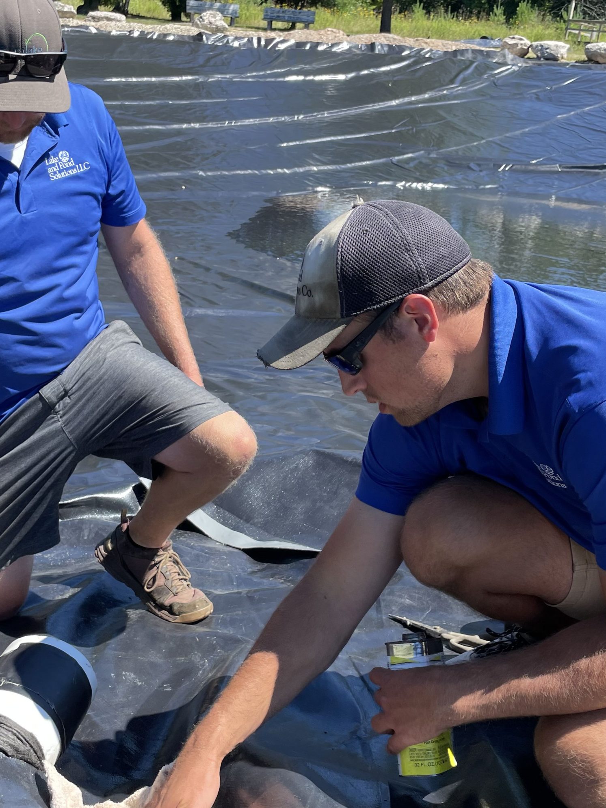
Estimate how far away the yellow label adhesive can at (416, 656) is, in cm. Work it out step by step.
Edges: (412, 632), (429, 775)
True size ≈ 25.5 cm
Size in pixels = √((429 - 412)² + (775 - 632)²) = 144 px
Focal length ≈ 900 px
Depth = focal length · true size / size in pixels = 900 · 25.5 / 144 = 159.4 cm
